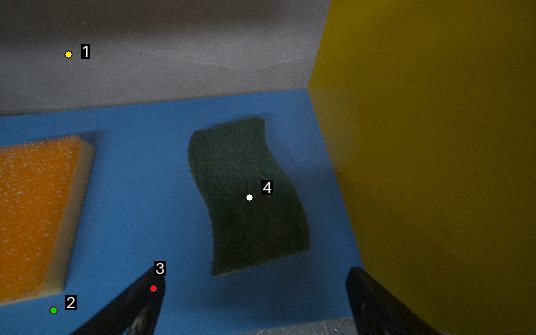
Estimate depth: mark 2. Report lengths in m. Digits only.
0.127

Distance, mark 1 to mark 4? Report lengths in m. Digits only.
0.428

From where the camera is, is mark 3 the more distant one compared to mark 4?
No

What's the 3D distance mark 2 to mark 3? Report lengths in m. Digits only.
0.109

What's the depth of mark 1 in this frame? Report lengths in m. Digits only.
0.328

